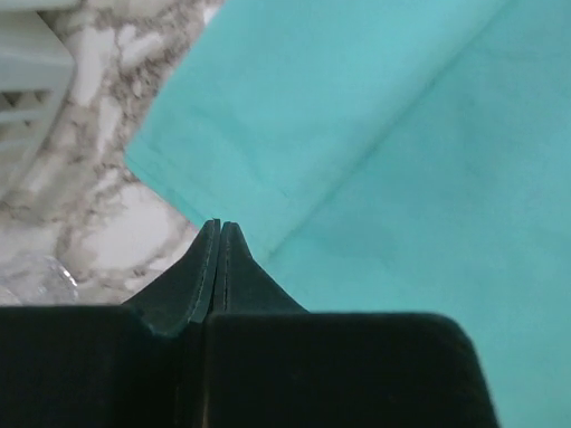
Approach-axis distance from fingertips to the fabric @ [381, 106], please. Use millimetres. around 109 mm
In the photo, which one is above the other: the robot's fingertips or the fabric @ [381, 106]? the fabric @ [381, 106]
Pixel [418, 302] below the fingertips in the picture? yes
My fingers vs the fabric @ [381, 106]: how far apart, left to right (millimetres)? right 86 mm
